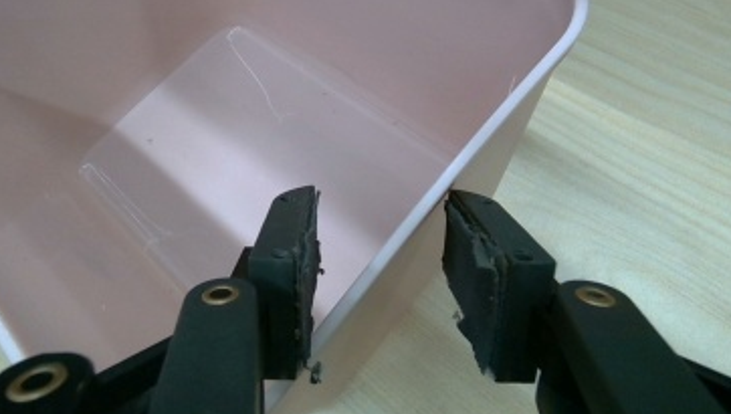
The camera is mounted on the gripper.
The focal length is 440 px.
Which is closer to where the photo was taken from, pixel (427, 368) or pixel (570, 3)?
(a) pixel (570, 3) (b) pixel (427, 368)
a
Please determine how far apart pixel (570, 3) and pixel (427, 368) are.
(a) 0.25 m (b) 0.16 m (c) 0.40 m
b
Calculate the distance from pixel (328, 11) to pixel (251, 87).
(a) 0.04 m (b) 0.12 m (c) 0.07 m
c
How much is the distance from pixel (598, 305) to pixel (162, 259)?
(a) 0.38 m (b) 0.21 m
b
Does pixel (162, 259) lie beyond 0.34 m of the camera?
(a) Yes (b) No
b
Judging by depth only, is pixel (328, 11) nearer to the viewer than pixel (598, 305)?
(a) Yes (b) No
b
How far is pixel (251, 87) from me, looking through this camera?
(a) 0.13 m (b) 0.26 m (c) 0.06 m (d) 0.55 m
b
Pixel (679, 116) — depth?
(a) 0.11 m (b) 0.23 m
b
